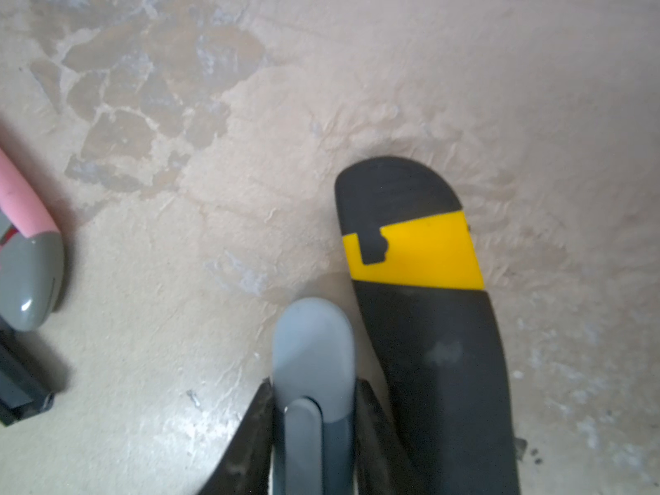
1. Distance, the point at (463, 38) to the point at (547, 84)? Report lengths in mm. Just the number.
33
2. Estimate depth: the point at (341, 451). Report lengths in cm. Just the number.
8.3
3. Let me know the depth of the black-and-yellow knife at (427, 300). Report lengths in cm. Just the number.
8.4
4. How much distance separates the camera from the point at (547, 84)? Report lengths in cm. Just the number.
10.3
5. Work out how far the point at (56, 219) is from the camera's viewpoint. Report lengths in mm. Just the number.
105
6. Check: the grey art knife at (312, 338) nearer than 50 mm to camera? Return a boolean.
False
